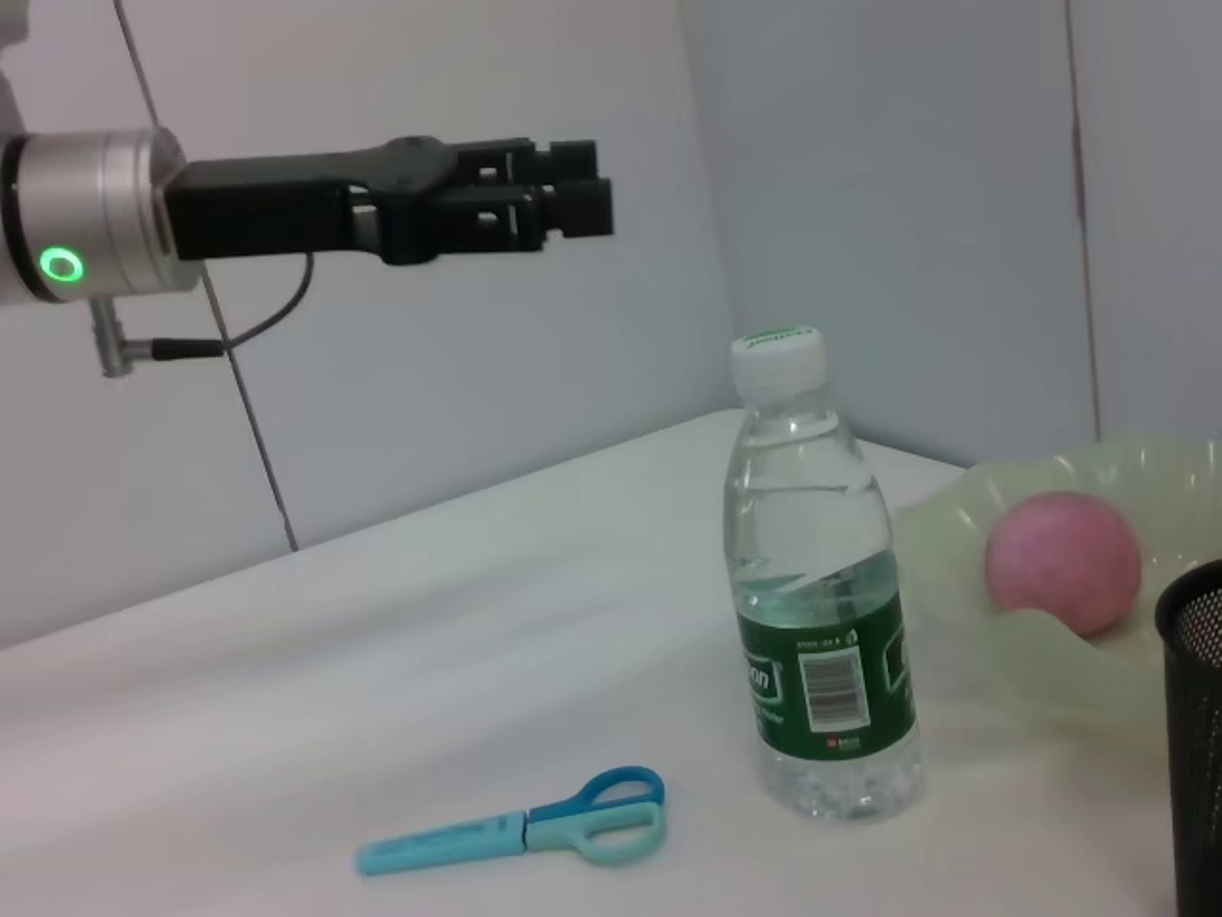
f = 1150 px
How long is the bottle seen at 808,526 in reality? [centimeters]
18.0 cm
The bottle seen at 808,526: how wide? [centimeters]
5.7 cm
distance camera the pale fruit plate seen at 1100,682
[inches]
16.3 in
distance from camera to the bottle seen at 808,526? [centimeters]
39.3 cm
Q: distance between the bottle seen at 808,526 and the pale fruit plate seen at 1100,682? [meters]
0.122 m
